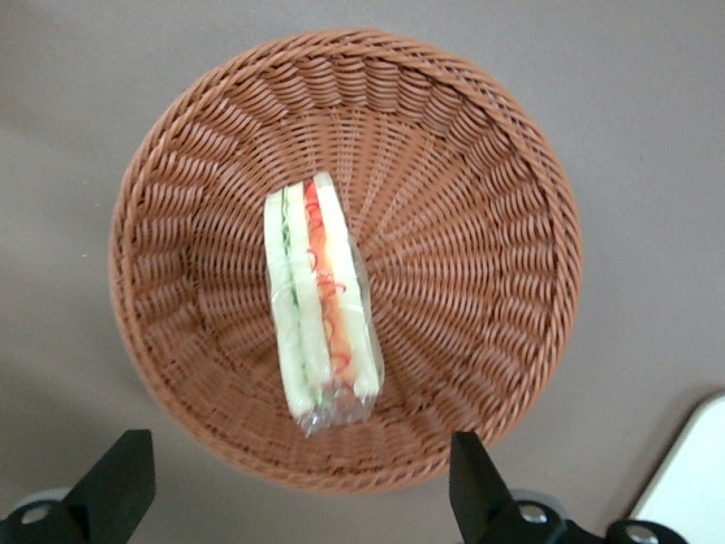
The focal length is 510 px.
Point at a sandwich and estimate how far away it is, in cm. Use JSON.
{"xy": [320, 302], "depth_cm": 27.4}
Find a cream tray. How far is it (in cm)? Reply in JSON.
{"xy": [711, 480], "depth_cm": 39.3}
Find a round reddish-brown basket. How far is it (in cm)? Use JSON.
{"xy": [470, 258], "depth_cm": 35.1}
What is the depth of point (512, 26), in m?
0.335
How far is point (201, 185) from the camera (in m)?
0.343
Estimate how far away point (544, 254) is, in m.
0.318
